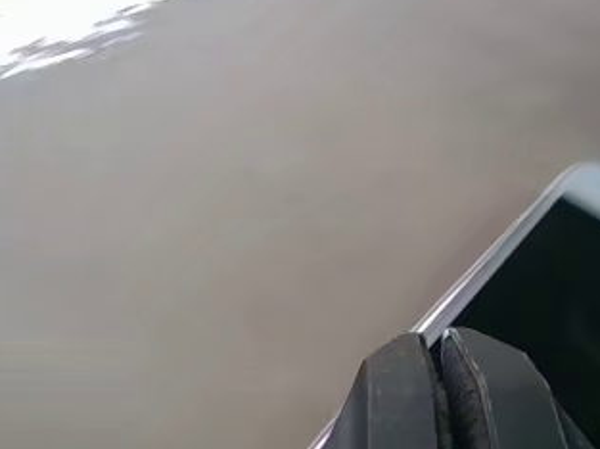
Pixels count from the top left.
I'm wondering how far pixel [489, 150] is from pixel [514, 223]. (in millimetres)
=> 32 millimetres.
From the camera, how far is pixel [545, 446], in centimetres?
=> 6.5 centimetres.
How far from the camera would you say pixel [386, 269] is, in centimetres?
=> 16.2 centimetres.
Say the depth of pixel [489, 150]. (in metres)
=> 0.197 metres.
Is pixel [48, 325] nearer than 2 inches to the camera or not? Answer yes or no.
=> No.
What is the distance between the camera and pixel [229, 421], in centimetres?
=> 13.0 centimetres.
